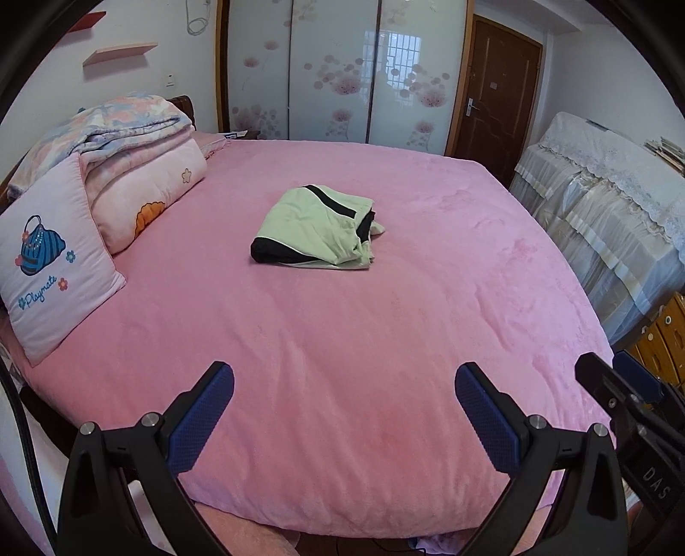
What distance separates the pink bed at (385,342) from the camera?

17.9 inches

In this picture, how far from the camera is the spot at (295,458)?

12.1 inches

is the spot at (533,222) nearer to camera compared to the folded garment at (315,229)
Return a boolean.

false

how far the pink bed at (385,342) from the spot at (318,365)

4.9 inches

